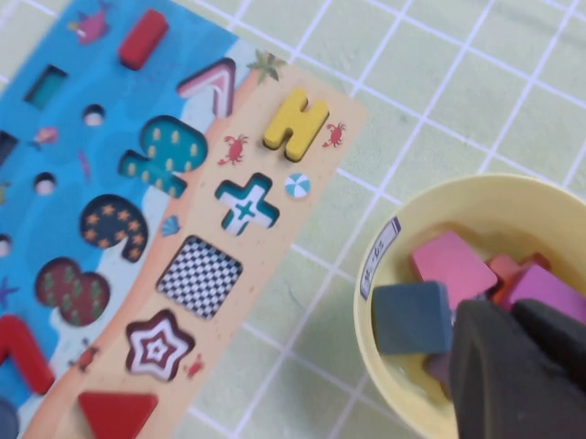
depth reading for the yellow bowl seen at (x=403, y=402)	23 cm.
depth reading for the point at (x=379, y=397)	26 cm.
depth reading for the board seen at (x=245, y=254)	27 cm.
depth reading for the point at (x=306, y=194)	28 cm.
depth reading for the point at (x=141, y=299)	27 cm.
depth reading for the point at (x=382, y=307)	25 cm.
